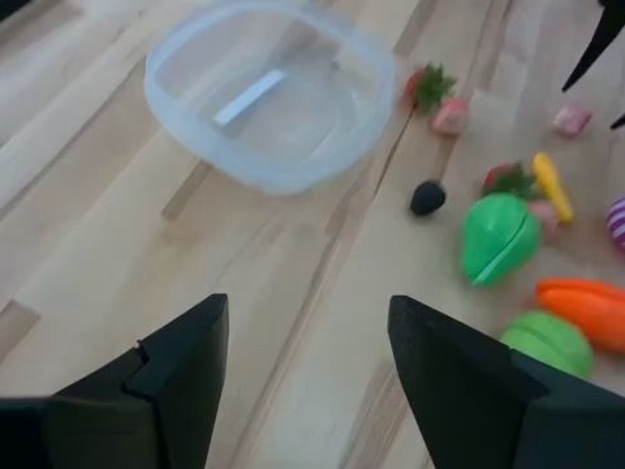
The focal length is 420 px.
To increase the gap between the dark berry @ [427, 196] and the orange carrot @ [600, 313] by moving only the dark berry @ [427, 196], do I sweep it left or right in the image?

left

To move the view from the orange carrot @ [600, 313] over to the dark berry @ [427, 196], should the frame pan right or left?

left

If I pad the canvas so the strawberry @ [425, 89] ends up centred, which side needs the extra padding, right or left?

right

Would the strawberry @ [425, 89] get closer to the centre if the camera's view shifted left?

no

